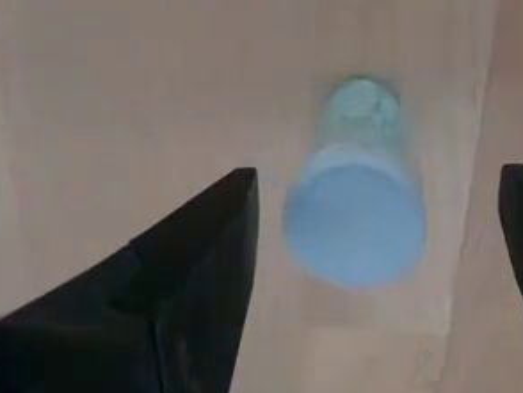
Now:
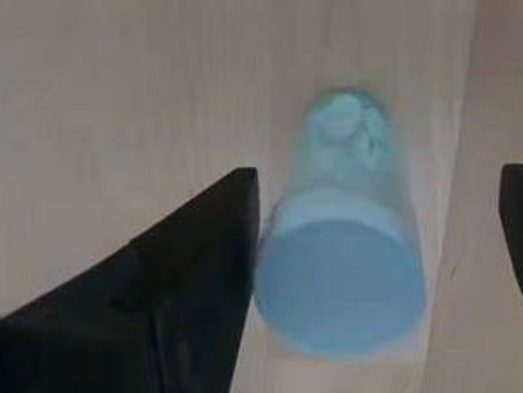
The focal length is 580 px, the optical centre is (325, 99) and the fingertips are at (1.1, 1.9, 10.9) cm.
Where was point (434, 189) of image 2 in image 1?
[455, 174]
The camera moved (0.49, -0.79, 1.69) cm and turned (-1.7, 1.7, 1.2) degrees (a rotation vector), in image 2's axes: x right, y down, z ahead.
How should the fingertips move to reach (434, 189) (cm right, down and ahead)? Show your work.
Same point in image 1: (455, 174)
Lens distortion: small
With the camera's turn undone = (455, 174) rotated by (1.7, -1.7, -1.2) degrees = (438, 154)
Shift in y = 154 − 189 = -35 px
Pixels from centre = 154 − 99 = 55 px
Depth = (focal length × move down − pixels from centre × move ahead) ÷ shift = (580 × (-0.79) − 55 × 1.69) ÷ (-35) = (-458.2 − 92.95) ÷ (-35) = -551.15 ÷ (-35) = 15.7 cm
Right of the camera = (x − centre x) × depth ÷ focal length = (434 − 325) × 15.7 ÷ 580 = 3.0 cm
Down from the camera = (y − centre y) × depth ÷ focal length = (189 − 99) × 15.7 ÷ 580 = 2.4 cm
From the fingertips = (right, down, depth) − fingertips = (3.0, 2.4, 15.7) − (1.1, 1.9, 10.9) = (1.9, 0.5, 4.8) cm
Is that point where the fingertips would close? no
